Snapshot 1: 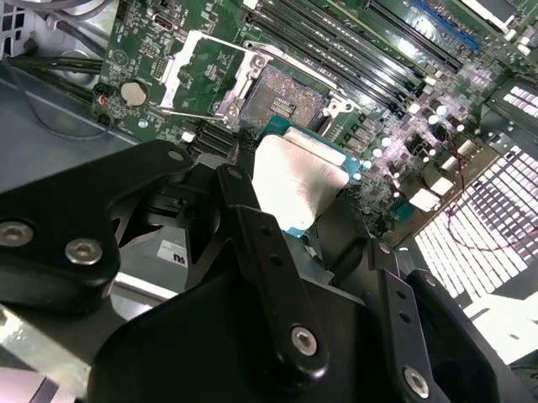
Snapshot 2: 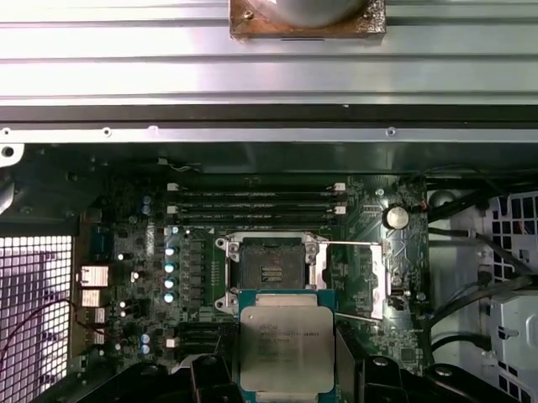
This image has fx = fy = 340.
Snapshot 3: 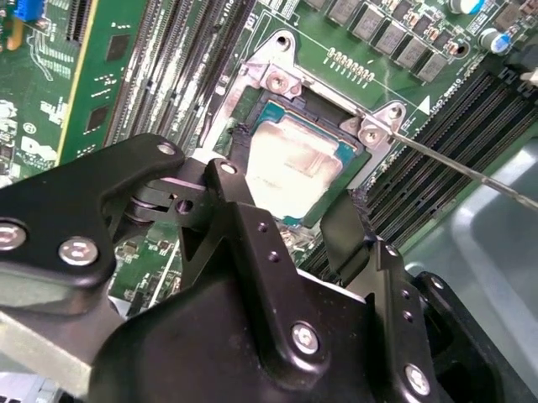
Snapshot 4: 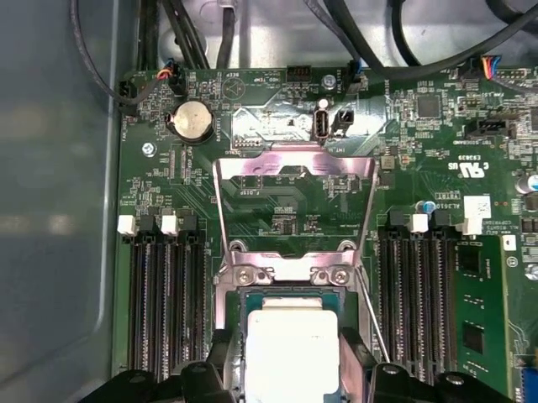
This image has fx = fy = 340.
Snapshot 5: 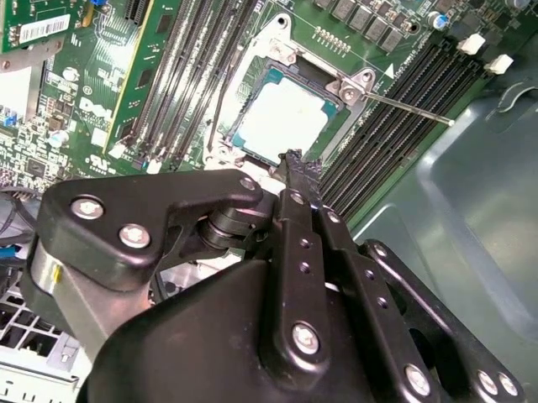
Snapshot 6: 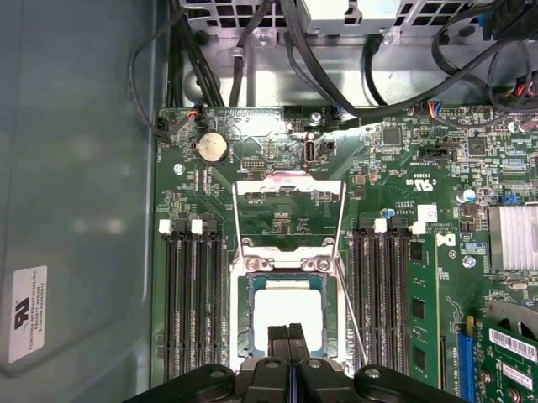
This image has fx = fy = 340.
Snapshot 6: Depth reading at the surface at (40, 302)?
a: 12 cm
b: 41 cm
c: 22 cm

a

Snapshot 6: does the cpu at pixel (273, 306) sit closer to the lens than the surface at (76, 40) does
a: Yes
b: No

b

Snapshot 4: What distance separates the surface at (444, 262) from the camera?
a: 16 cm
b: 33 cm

a

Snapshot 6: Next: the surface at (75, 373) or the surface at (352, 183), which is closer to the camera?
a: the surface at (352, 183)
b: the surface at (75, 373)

b

